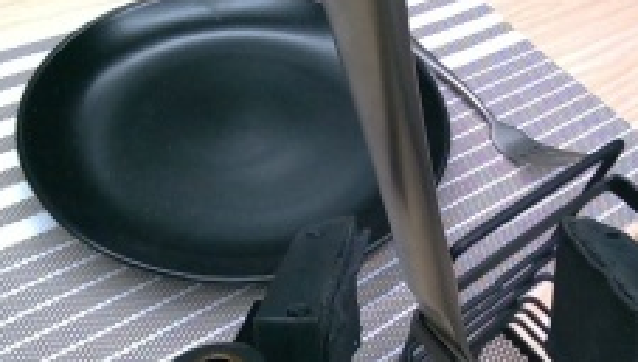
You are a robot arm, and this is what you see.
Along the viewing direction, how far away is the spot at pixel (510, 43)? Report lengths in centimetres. 41.7
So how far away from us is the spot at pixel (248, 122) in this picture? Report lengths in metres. 0.344
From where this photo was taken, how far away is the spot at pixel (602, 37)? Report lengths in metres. 0.430
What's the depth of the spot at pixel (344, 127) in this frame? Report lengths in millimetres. 343
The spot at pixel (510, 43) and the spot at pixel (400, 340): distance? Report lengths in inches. 9.6
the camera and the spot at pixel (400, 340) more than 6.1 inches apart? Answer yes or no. yes
